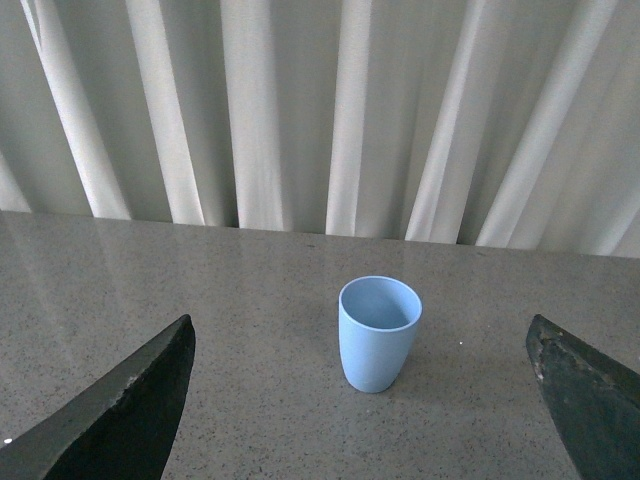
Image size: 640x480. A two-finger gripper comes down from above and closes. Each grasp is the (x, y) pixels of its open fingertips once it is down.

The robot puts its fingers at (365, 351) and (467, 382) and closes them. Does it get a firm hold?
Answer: No

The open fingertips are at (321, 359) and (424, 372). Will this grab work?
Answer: No

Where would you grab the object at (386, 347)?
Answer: [[332, 316], [424, 330]]

